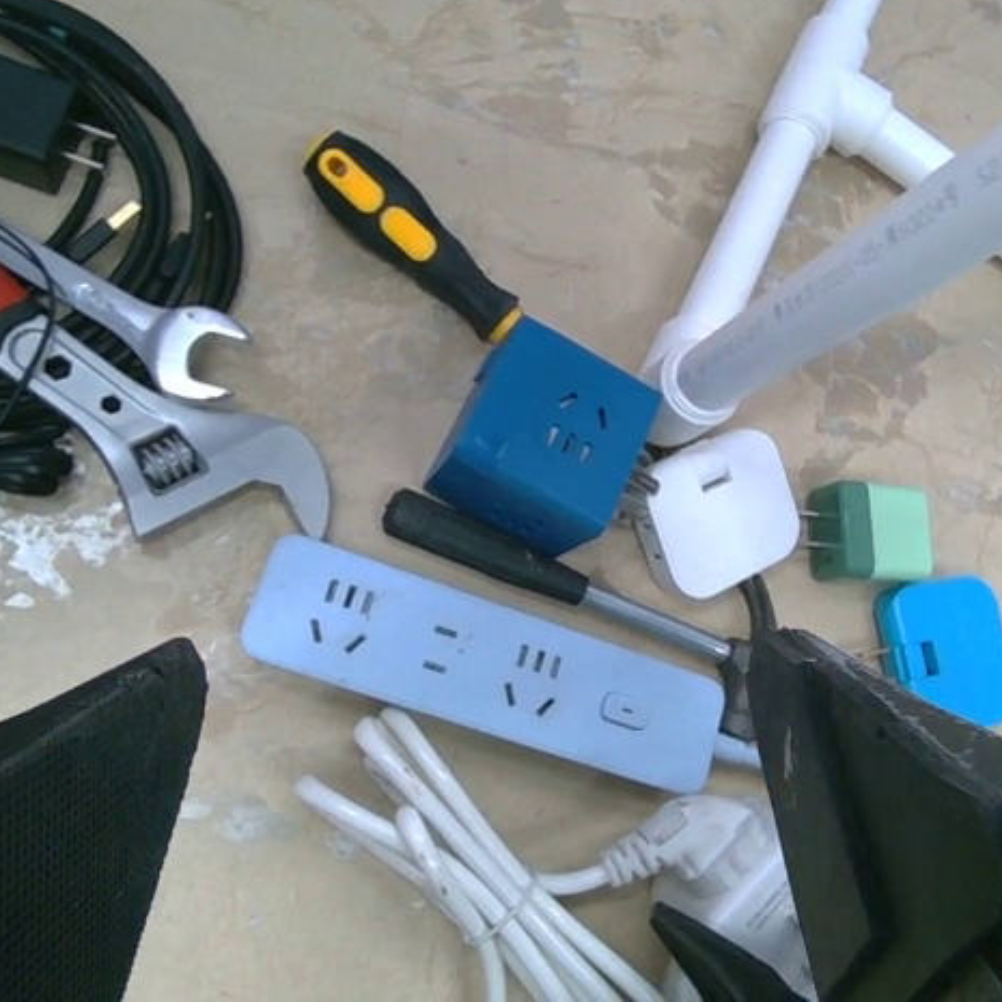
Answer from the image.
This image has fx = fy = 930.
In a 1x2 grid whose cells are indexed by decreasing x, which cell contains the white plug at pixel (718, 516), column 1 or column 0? column 0
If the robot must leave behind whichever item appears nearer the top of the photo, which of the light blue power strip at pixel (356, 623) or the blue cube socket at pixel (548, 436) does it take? the light blue power strip
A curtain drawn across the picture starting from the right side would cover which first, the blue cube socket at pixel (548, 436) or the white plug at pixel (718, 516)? the white plug
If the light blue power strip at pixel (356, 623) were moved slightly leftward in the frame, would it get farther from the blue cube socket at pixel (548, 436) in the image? yes
